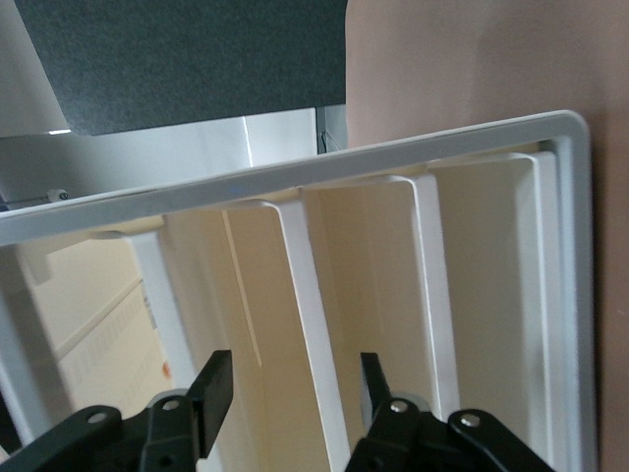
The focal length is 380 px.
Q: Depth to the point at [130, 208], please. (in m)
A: 0.162 m or so.
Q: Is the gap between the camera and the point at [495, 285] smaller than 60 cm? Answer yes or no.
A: yes
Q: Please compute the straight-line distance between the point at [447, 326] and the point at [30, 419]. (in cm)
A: I get 20.2 cm.
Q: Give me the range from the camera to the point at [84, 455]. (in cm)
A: Roughly 9.5 cm from the viewpoint.
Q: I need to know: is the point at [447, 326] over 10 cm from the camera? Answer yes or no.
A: yes
